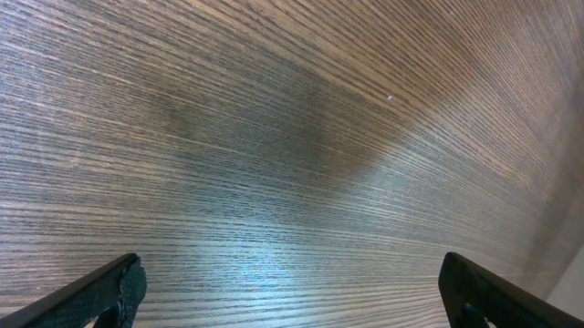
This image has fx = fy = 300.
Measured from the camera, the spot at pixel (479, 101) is 22 cm away.
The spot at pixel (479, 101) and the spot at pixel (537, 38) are 7 cm apart.
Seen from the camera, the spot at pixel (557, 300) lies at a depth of 68 cm.
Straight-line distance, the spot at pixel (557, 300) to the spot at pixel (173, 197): 92 cm.
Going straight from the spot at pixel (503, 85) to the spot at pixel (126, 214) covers 27 cm.
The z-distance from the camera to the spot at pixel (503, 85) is 23 cm.
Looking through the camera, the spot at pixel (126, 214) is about 12 cm away.
